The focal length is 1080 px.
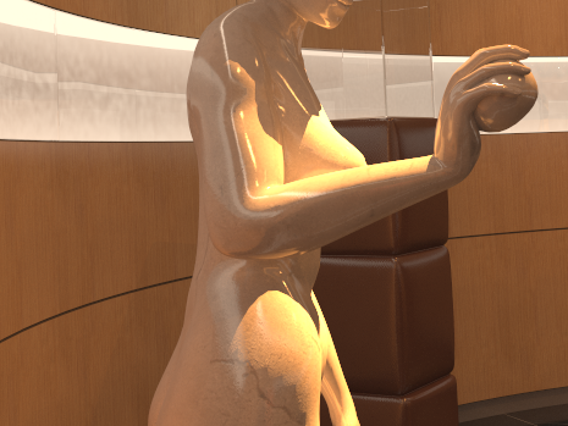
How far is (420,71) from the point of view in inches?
159

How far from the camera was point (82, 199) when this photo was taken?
3.45 meters

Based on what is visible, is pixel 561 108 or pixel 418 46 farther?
pixel 561 108

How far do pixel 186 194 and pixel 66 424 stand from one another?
111 cm

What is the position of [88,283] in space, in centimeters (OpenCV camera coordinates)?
(-62, 22, 349)

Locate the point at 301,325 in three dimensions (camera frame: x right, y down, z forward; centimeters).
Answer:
(2, 15, 143)

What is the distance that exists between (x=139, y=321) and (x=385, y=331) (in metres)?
0.85

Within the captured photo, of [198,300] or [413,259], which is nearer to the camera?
[198,300]

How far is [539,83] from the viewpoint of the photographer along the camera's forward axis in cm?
567

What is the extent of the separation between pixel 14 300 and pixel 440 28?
309 centimetres

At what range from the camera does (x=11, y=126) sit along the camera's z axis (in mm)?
2948

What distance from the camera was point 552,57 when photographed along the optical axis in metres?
5.69

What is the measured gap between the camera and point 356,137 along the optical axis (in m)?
3.84

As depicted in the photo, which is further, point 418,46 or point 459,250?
point 459,250

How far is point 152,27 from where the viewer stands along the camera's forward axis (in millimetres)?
3933

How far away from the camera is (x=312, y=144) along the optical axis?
1485 millimetres

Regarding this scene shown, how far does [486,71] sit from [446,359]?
2906mm

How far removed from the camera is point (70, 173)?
3.37 m

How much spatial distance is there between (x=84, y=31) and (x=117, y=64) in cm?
25

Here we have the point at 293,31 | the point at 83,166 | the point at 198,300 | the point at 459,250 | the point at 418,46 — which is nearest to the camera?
the point at 198,300

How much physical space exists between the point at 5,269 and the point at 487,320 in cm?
324

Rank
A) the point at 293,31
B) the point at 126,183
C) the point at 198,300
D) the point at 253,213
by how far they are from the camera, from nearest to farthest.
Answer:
1. the point at 253,213
2. the point at 198,300
3. the point at 293,31
4. the point at 126,183

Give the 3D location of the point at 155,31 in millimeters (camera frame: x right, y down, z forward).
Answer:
(-471, -668, 3955)
